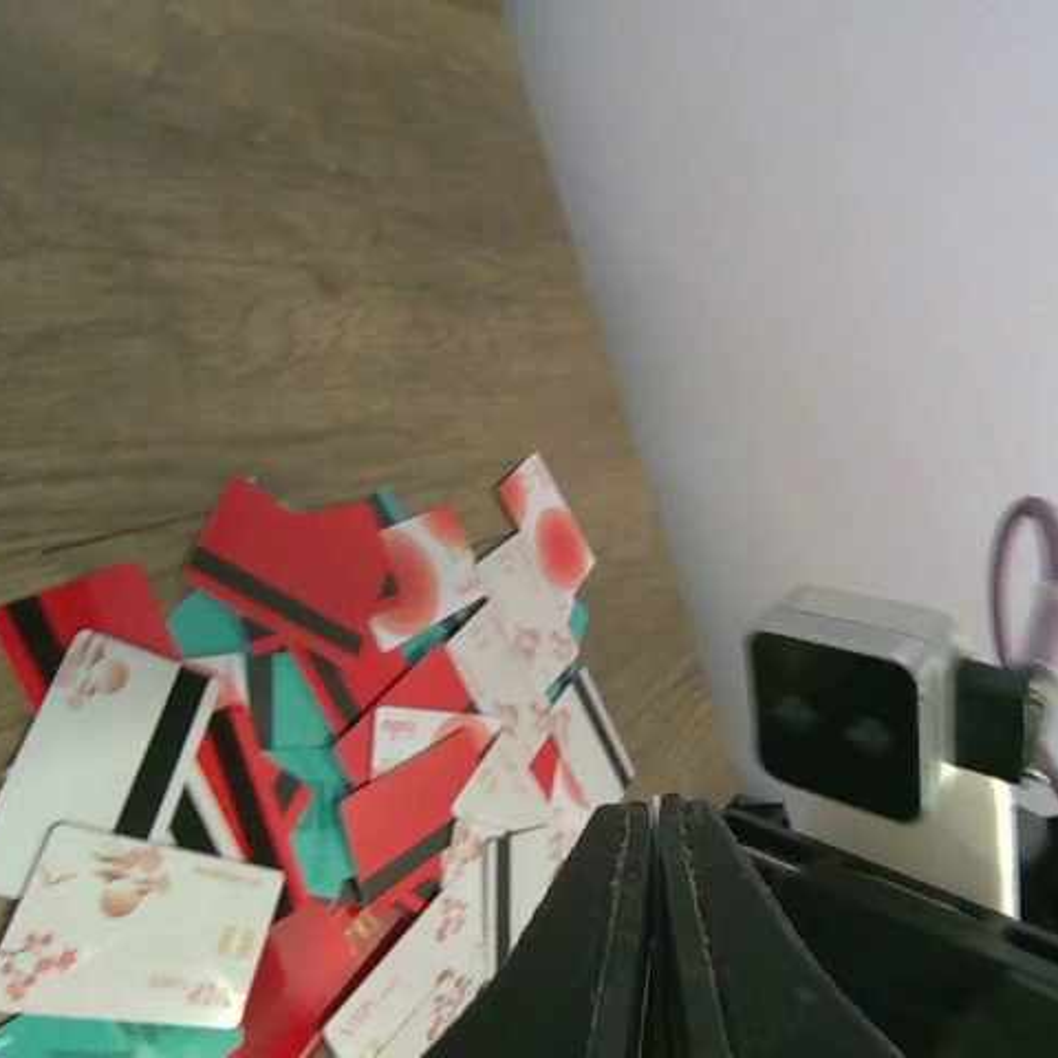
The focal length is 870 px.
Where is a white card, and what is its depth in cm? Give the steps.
Pixel: (128, 931)
Edges: (15, 914), (254, 967)
Size in the image = √((254 - 15)² + (967 - 914)²) = 245 px
True size ≈ 8.3 cm
Distance = focal length × true size / size in the image = 870 × 8.3 / 245 = 29.5 cm
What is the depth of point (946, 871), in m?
0.186
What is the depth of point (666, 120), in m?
0.657
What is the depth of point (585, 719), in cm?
53.1
